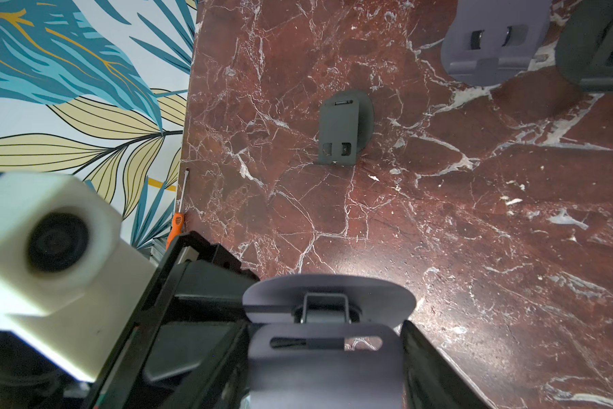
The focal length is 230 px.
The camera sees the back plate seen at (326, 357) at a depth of 8.3 cm.
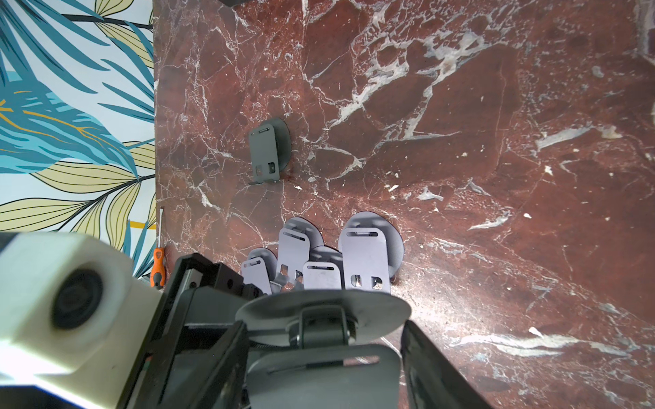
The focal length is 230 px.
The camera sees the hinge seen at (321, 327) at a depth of 8.8 cm.
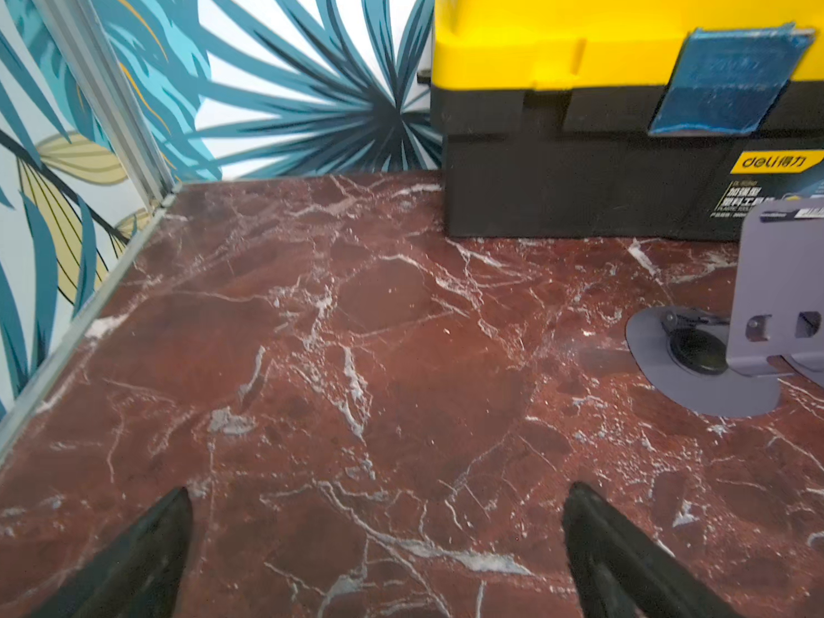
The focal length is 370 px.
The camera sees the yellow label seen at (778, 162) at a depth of 26.9 cm.
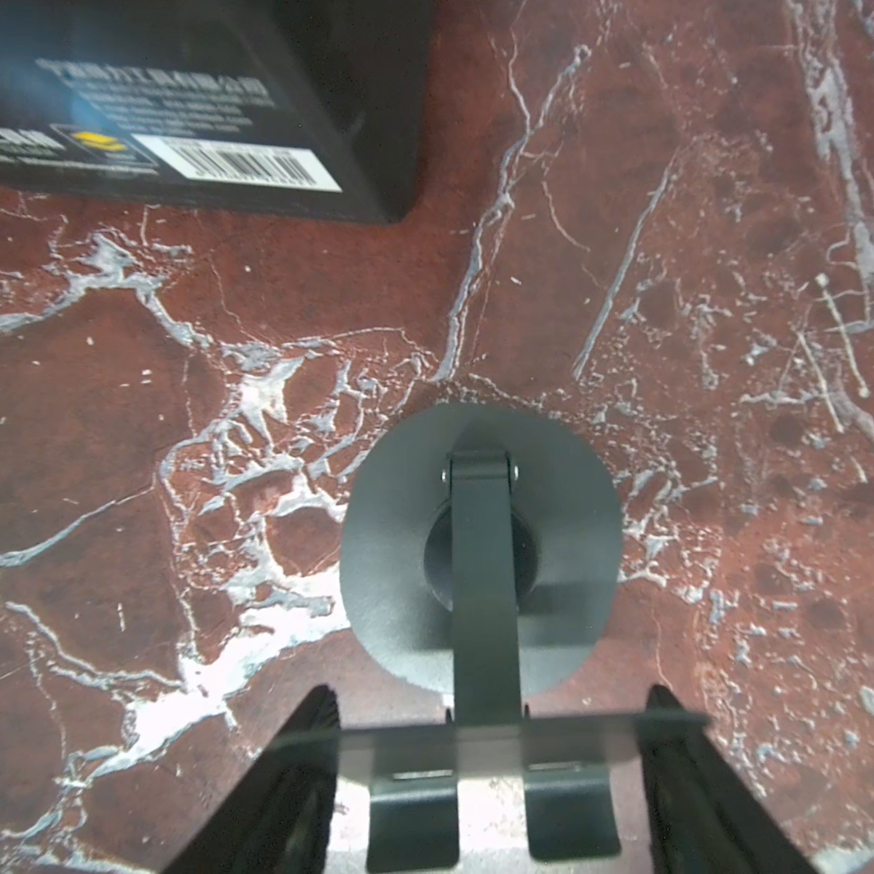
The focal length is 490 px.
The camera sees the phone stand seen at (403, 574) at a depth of 14.7 cm.
